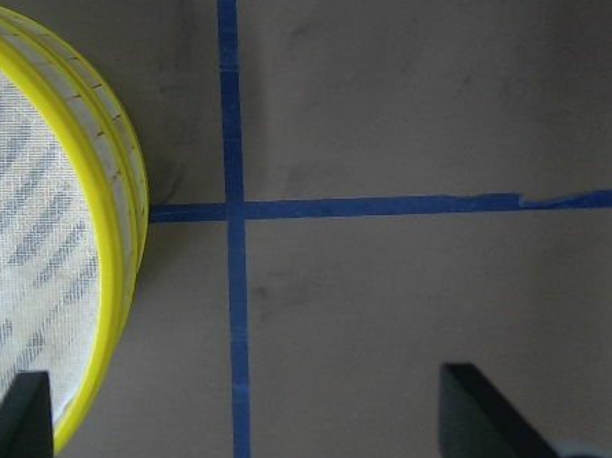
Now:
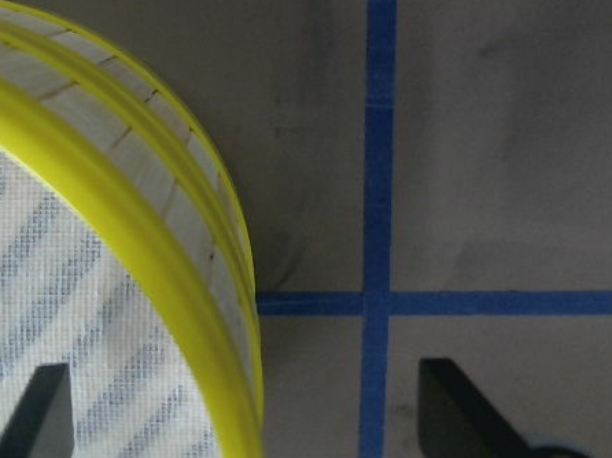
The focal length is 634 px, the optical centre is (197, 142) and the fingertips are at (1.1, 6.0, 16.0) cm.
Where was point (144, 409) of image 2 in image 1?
[59, 235]
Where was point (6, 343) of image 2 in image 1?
out of view
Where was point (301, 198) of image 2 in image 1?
[179, 136]
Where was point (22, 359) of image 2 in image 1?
out of view
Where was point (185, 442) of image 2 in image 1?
[85, 257]
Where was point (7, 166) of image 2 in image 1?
out of view
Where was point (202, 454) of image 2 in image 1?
[95, 265]
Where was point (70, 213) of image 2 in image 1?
[14, 108]
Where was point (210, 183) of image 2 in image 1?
[110, 114]
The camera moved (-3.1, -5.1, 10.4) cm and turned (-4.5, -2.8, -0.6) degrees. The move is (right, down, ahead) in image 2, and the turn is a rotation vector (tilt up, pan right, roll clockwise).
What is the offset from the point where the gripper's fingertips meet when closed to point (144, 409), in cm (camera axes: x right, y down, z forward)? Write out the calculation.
Same point in image 1: (59, 235)
Lens distortion: small
Corrected for the turn = (59, 235) rotated by (4.5, 2.8, 0.6) degrees = (91, 183)
Parallax in y = 183 - 409 = -226 px
Pixels from centre = 183 - 142 = 41 px
Depth = (focal length × move down - pixels from centre × move ahead) / parallax = (634 × (-5.1) - 41 × 10.4) / (-226) = (-3233.4 - 426.4) / (-226) = -3659.8 / (-226) = 16.2 cm
Right of the camera = (x - centre x) × depth / focal length = (144 - 197) × 16.2 / 634 = -1.4 cm
Down from the camera = (y - centre y) × depth / focal length = (409 - 142) × 16.2 / 634 = 6.8 cm
From the fingertips = (right, down, depth) - fingertips = (-1.4, 6.8, 16.2) - (1.1, 6.0, 16.0) = (-2.5, 0.8, 0.2) cm
Would closing now pinch that exact spot? maybe
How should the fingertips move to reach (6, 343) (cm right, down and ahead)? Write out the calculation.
Same point in image 1: out of view, so can't triangulate
Depth ≈ 16.0 cm
Right of the camera = (x - centre x) × depth / focal length = (6 - 197) × 16.0 / 634 = -4.8 cm
Down from the camera = (y - centre y) × depth / focal length = (343 - 142) × 16.0 / 634 = 5.1 cm
From the fingertips = (right, down, depth) - fingertips = (-4.8, 5.1, 16.0) - (1.1, 6.0, 16.0) = (-5.9, -0.9, 0.0) cm
Would closing now pinch that exact spot? no
